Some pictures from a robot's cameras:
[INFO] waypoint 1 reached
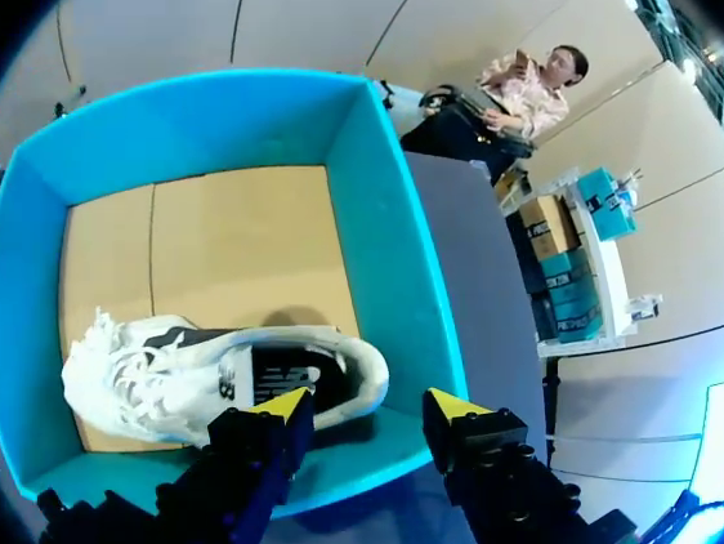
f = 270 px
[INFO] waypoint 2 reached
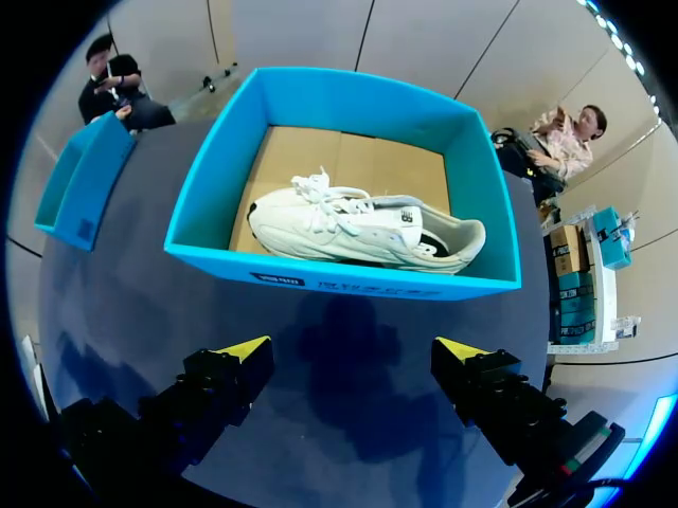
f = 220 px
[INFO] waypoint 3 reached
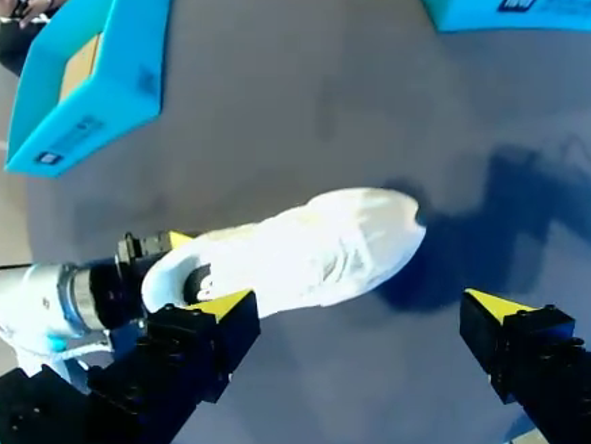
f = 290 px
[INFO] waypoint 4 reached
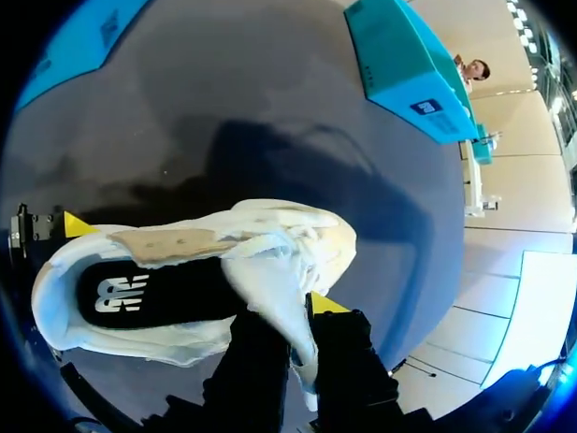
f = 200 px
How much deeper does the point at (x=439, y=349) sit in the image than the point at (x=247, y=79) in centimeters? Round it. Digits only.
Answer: 108
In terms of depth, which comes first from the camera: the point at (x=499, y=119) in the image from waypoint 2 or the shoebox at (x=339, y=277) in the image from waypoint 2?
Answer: shoebox at (x=339, y=277) in the image from waypoint 2
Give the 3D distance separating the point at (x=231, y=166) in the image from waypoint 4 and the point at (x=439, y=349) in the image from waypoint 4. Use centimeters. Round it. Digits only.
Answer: 247
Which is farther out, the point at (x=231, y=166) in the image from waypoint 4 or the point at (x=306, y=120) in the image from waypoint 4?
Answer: point at (x=306, y=120) in the image from waypoint 4
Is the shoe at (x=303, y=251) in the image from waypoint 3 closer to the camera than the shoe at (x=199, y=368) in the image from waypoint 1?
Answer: no
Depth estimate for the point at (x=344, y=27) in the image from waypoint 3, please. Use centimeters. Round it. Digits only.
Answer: 31
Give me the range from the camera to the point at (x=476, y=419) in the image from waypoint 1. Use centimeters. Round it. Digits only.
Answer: 7
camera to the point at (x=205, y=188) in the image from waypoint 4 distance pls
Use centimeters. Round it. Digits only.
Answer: 18
